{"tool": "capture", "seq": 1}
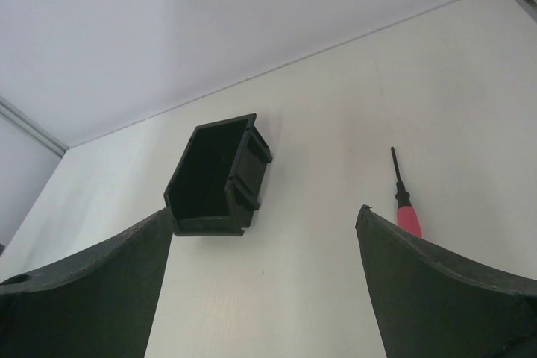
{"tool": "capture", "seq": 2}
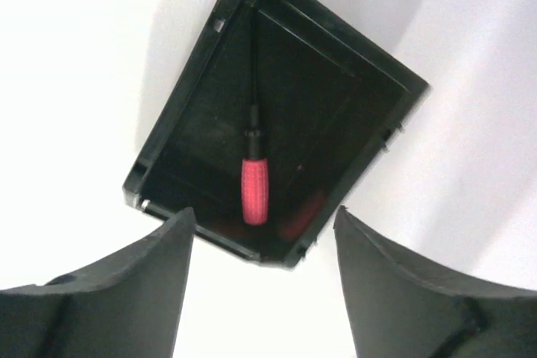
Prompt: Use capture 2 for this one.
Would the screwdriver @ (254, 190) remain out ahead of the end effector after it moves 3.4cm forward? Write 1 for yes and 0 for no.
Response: 1

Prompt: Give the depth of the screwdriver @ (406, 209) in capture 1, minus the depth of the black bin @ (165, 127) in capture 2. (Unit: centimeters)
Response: 15.1

